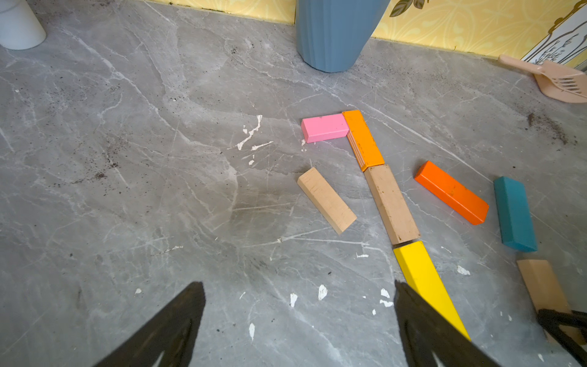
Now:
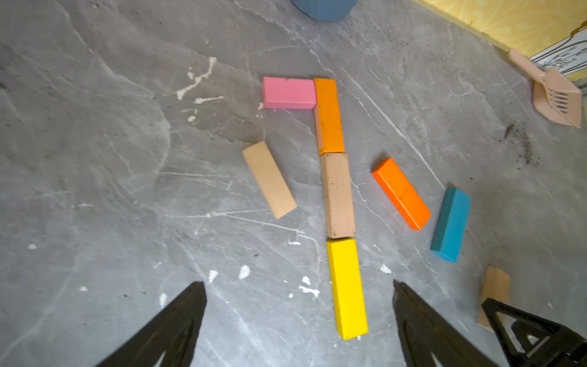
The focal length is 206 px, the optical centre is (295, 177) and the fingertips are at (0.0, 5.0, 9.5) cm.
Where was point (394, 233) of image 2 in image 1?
[457, 231]
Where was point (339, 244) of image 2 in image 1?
[408, 248]
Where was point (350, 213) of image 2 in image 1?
[409, 216]
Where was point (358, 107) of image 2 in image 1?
[384, 127]
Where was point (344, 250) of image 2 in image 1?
[415, 254]
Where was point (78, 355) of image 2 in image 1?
out of view
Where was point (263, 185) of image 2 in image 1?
[322, 203]
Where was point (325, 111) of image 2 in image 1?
[358, 134]
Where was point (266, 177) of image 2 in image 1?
[323, 196]
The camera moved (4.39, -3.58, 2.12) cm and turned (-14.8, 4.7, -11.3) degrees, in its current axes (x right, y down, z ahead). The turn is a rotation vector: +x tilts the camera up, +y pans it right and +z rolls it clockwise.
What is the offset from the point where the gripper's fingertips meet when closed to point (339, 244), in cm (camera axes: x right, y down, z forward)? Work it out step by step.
In image 1: (408, 248)
Lens distortion: small
Corrected for the turn = (408, 248) rotated by (14.8, -4.7, 11.3) degrees = (371, 208)
Parallax in y = 208 - 244 = -36 px
Pixels from centre = 208 - 177 = 31 px
Depth = (focal length * move down - pixels from centre * move ahead) / parallax = (206 * (-3.58) - 31 * 2.12) / (-36) = (-737.48 - 65.72) / (-36) = -803.2 / (-36) = 22.3 cm
Right of the camera: about 4.8 cm
Down from the camera: about 6.8 cm
From the fingertips = (right, down, depth) - fingertips = (4.8, 6.8, 22.3) - (0.0, 5.0, 9.5) = (4.8, 1.8, 12.8) cm
Is that point where the fingertips would close? no
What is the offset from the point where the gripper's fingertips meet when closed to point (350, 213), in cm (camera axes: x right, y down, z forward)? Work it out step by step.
In image 1: (409, 216)
Lens distortion: small
Corrected for the turn = (409, 216) rotated by (14.8, -4.7, 11.3) degrees = (381, 181)
Parallax in y = 181 - 213 = -32 px
Pixels from centre = 181 - 177 = 4 px
Depth = (focal length * move down - pixels from centre * move ahead) / parallax = (206 * (-3.58) - 4 * 2.12) / (-32) = (-737.48 - 8.48) / (-32) = -745.96 / (-32) = 23.3 cm
Right of the camera: about 6.3 cm
Down from the camera: about 3.9 cm
From the fingertips = (right, down, depth) - fingertips = (6.3, 3.9, 23.3) - (0.0, 5.0, 9.5) = (6.3, -1.1, 13.8) cm
Is that point where the fingertips would close? no
